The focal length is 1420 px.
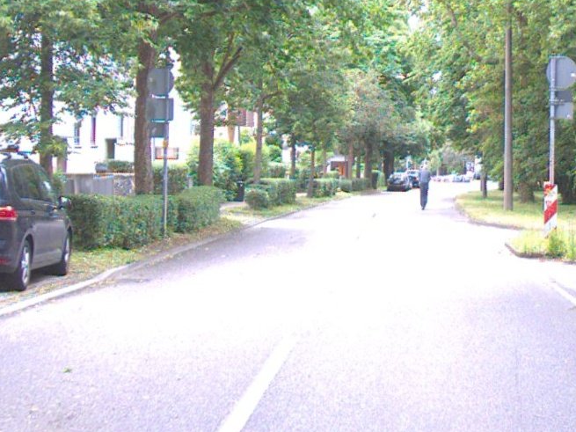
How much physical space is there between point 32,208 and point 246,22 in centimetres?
1787

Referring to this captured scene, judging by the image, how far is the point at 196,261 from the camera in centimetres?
2488

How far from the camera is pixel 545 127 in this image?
53.8 metres

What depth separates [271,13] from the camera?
3294 cm

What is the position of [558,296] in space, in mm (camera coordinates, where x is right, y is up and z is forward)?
(3454, -986, 17947)

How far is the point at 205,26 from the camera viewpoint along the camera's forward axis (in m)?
32.6

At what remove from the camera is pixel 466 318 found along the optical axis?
1521 cm

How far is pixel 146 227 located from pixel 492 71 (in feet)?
105

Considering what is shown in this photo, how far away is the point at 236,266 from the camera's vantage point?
23939mm

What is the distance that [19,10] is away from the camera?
68.4ft

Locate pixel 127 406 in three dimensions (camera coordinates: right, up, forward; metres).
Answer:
(-1.03, -1.18, 9.44)

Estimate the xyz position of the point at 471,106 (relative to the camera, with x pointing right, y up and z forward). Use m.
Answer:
(8.98, 5.12, 68.99)

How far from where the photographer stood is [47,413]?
9221 mm

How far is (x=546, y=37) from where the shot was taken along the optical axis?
4967cm
